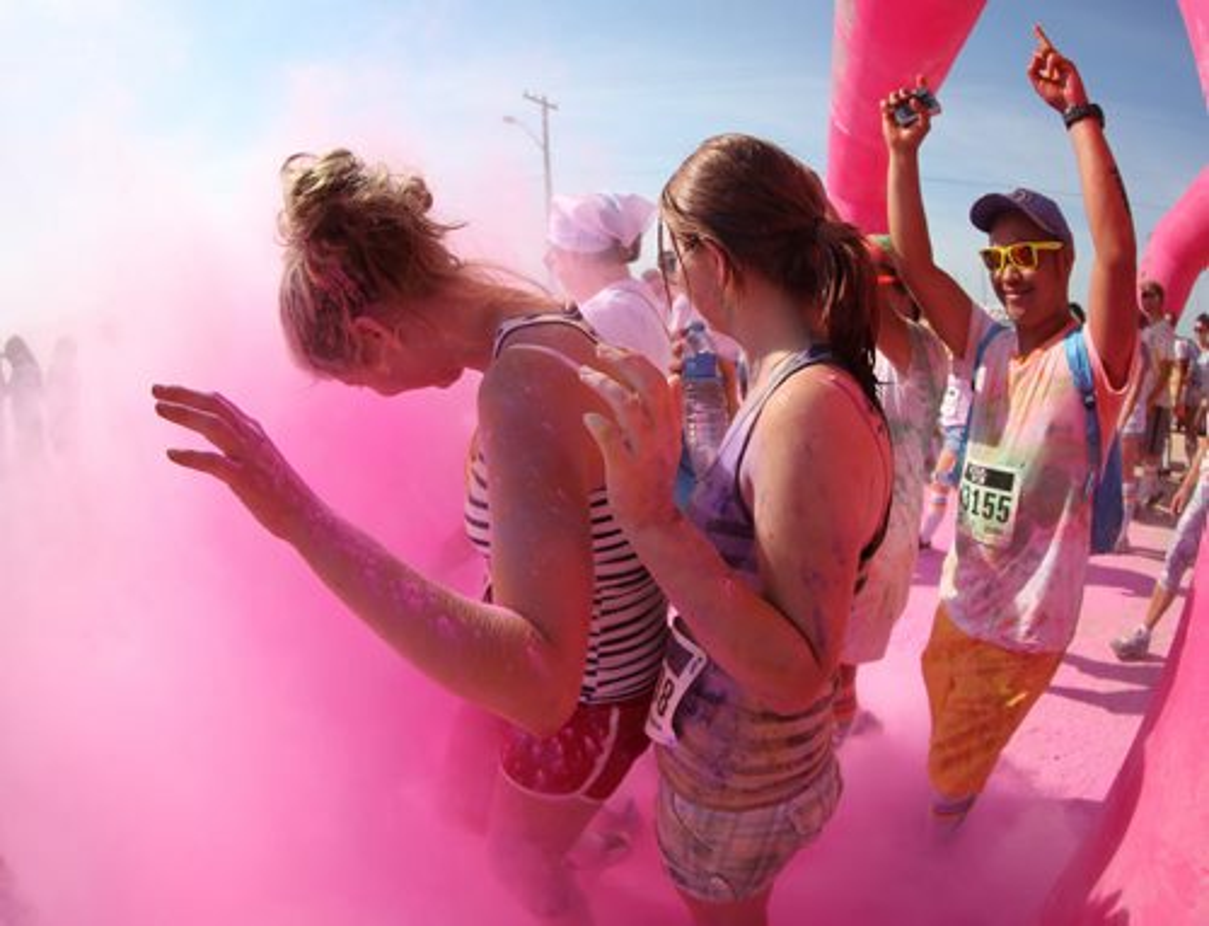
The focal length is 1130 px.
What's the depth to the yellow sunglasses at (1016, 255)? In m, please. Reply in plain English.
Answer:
It's roughly 2.34 metres from the lens.
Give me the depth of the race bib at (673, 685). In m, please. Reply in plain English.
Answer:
Approximately 1.67 metres.
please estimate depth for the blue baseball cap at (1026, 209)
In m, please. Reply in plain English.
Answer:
Around 2.33 metres.
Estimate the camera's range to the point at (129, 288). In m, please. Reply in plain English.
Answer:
2.18 metres or so.
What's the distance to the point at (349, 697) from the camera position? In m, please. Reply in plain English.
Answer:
The camera is 2.19 metres from the point at (349, 697).
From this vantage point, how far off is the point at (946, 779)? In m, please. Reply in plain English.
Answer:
Maybe 2.40 metres.
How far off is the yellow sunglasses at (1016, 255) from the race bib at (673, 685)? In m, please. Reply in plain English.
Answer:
It's about 1.26 metres.
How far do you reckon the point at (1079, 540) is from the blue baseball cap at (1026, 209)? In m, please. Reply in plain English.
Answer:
My estimate is 0.69 metres.
